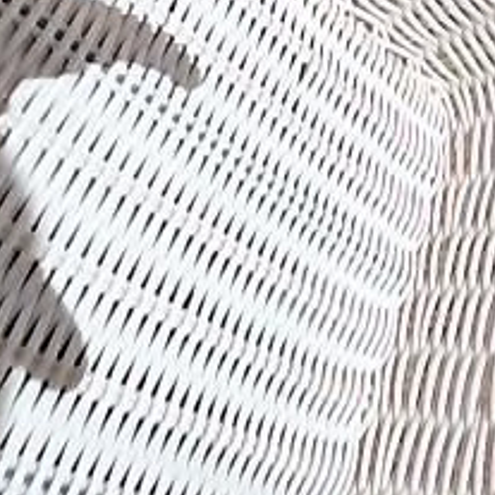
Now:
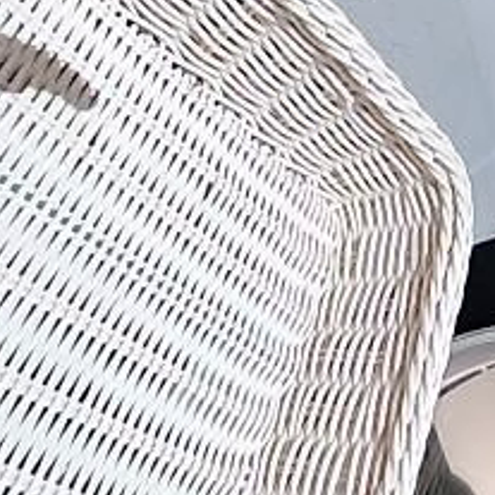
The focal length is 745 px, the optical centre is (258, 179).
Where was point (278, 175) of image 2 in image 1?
[377, 59]
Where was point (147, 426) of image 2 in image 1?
[257, 341]
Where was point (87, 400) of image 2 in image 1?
[190, 311]
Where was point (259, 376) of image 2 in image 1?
[374, 285]
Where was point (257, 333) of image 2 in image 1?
[368, 236]
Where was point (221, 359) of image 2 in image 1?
[332, 265]
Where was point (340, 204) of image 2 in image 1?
[446, 92]
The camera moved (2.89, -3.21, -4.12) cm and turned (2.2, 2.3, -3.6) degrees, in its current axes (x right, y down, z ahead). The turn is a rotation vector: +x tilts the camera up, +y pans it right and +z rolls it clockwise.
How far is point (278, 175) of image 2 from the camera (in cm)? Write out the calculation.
In image 1: (377, 59)
Lens distortion: small
Corrected for the turn = (377, 59) rotated by (-2.2, -2.3, 3.6) degrees = (352, 95)
Parallax in y = 95 - 175 = -80 px
Pixels from centre = 95 - 179 = -84 px
Depth = (focal length * move down - pixels from centre * move ahead) / parallax = (745 * (-3.21) - (-84) * (-4.12)) / (-80) = (-2391.45 - 346.08) / (-80) = -2737.53 / (-80) = 34.2 cm
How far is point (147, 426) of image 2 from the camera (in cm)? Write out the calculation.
In image 1: (257, 341)
Lens distortion: small
Corrected for the turn = (257, 341) rotated by (-2.2, -2.3, 3.6) degrees = (216, 370)
Parallax in x = 216 - 147 = 69 px
Pixels from centre = 216 - 258 = -42 px
Depth = (focal length * move right - pixels from centre * move ahead) / parallax = (745 * 2.89 - (-42) * (-4.12)) / 69 = (2153.05 - 173.04) / 69 = 1980.01 / 69 = 28.7 cm
